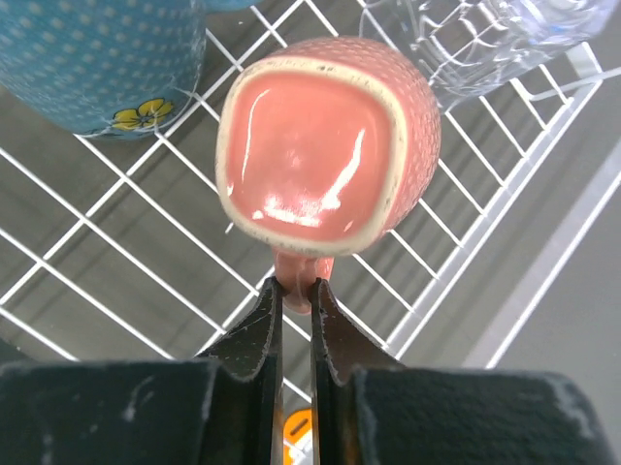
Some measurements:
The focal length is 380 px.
Is the pink mug at (326,151) further back in the scene than pixel (589,150)? Reply YES or NO.
Answer: NO.
depth from camera for pixel (481,334)
(in mm) Tell me briefly.
Answer: 299 mm or so.
Depth estimate for pixel (369,89), please. (in mm) Tell me briefly.
Answer: About 86 mm.
What's the depth to pixel (22,128)? (in mm) Tell me briefly.
Answer: I'd estimate 187 mm.
